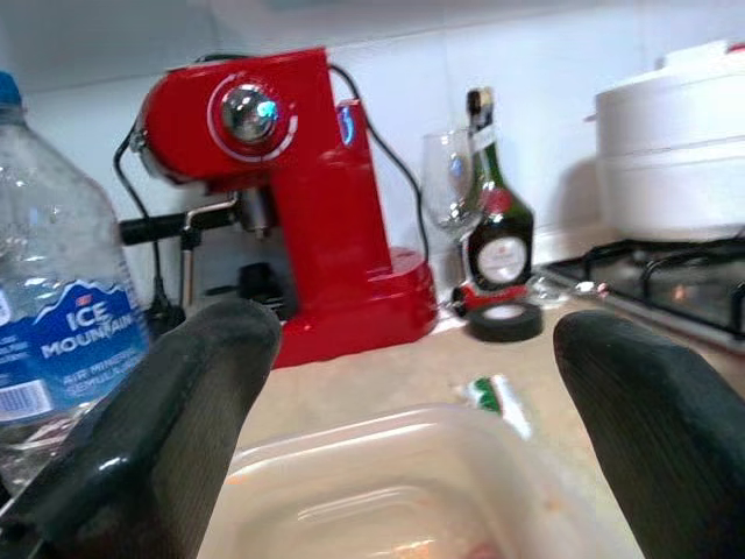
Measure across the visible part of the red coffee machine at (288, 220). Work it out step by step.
True size ≈ 27.6 cm
Opposite edges: (222, 62), (343, 353)
Size in the image = √((343 − 222)² + (353 − 62)²) = 315 px
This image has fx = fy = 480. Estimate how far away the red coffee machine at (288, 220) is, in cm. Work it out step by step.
Depth = focal length × true size / size in the image = 480 × 27.6 / 315 = 42.1 cm
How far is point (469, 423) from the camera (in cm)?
18.4
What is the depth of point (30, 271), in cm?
15.6
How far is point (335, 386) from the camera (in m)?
0.390
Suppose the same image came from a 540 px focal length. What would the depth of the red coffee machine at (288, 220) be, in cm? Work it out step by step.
Depth = focal length × true size / size in the image = 540 × 27.6 / 315 = 47.3 cm
